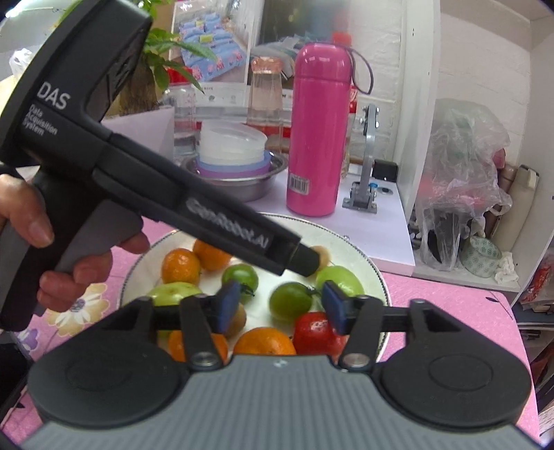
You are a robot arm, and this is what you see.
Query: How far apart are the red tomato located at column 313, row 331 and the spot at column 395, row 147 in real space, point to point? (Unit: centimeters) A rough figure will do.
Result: My estimate is 46 centimeters.
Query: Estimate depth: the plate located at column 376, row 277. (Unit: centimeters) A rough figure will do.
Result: Estimated at 20 centimeters.
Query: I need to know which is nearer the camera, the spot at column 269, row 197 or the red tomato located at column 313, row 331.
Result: The red tomato located at column 313, row 331, by the look of it.
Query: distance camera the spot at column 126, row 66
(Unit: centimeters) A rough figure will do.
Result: Depth: 9 centimeters.
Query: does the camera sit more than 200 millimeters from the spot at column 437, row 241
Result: Yes
